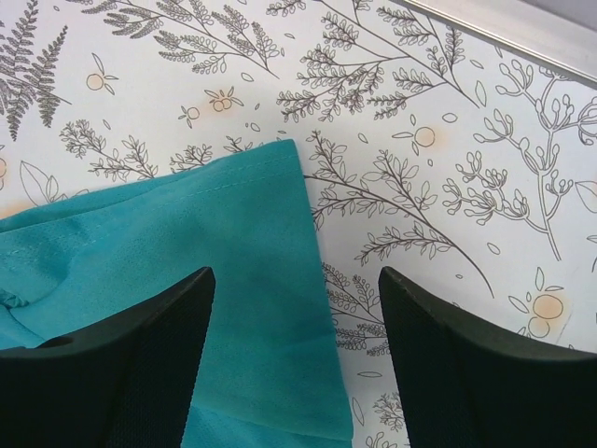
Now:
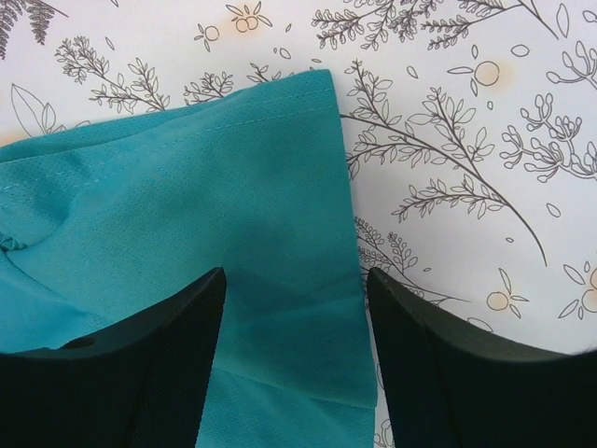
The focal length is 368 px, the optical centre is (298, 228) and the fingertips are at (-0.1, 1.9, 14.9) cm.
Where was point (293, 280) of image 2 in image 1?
[271, 322]
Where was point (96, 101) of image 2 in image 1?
[94, 172]
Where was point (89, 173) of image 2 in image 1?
[87, 235]
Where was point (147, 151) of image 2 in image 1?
[139, 214]
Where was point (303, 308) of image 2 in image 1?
[281, 347]
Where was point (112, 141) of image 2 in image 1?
[107, 206]
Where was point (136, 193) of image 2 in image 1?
[129, 251]
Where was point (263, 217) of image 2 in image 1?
[242, 266]
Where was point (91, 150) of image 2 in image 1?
[89, 215]
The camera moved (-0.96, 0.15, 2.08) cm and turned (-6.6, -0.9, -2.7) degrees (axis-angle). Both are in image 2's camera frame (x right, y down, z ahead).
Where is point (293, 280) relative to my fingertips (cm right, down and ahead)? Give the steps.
Match in image 1: (271, 322)
Lens distortion: small
With the camera's turn undone = (271, 322) rotated by (6.6, 0.9, 2.7) degrees = (274, 277)
Parallax in x = 274 - 293 = -19 px
Pixels from centre = 274 - 298 = -24 px
Depth = (focal length × move right - pixels from centre × move ahead) / parallax = (368 × (-0.96) - (-24) × 2.08) / (-19) = (-353.28 - (-49.92)) / (-19) = -303.36 / (-19) = 16.0 cm
Right of the camera = (x - centre x) × depth / focal length = (293 - 298) × 16.0 / 368 = -0.2 cm
Down from the camera = (y - centre y) × depth / focal length = (280 - 228) × 16.0 / 368 = 2.3 cm
From the fingertips = (right, down, depth) - fingertips = (-0.2, 2.3, 16.0) - (-0.1, 1.9, 14.9) = (-0.1, 0.4, 1.1) cm
Between the fingers? yes
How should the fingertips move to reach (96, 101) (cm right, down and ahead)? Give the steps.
Match in image 1: (94, 172)
Lens distortion: small
With the camera's turn undone = (94, 172) rotated by (6.6, 0.9, 2.7) degrees = (100, 119)
Parallax in y = 119 - 101 = 18 px
Pixels from centre = 119 - 228 = -109 px
Depth = (focal length × move down - pixels from centre × move ahead) / parallax = (368 × 0.15 - (-109) × 2.08) / 18 = (55.2 - (-226.72)) / 18 = 281.92 / 18 = 15.7 cm
Right of the camera ≈ -8.8 cm
Down from the camera ≈ -5.5 cm
From the fingertips = (right, down, depth) - fingertips = (-8.8, -5.5, 15.7) - (-0.1, 1.9, 14.9) = (-8.7, -7.4, 0.8) cm
Between the fingers? no
